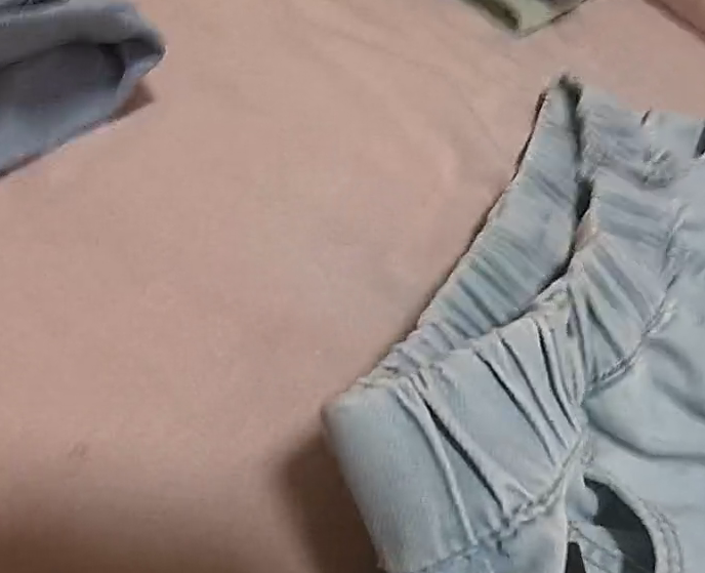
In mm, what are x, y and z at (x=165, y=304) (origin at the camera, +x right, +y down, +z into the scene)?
(-45, 3, 146)

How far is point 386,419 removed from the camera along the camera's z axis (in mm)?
113

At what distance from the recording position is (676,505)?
134 millimetres

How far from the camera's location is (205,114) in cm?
19.2

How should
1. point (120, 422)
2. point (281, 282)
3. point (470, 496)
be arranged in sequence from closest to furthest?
1. point (470, 496)
2. point (120, 422)
3. point (281, 282)

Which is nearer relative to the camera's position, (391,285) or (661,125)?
(391,285)

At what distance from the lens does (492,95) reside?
0.246 metres

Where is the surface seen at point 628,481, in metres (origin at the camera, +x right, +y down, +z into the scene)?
(0.066, 0.046, 0.135)

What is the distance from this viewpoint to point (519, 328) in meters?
0.141

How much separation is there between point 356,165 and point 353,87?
0.044 meters

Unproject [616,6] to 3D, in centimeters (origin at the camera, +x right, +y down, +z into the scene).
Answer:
(17.3, -20.8, 39.2)

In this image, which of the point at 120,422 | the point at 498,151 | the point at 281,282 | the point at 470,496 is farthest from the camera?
the point at 498,151

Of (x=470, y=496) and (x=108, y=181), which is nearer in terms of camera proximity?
(x=470, y=496)

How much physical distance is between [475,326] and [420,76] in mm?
124

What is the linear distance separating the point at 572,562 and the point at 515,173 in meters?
0.146

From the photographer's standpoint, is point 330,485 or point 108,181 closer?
point 330,485

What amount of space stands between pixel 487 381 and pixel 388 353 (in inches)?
1.25

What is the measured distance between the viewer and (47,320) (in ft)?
0.446

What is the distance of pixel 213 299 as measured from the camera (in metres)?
0.150

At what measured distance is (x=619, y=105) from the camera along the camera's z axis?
25.0 centimetres

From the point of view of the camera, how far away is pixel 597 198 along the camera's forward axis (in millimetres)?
194

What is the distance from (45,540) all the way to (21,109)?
0.117 m

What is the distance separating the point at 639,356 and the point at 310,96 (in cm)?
13.6
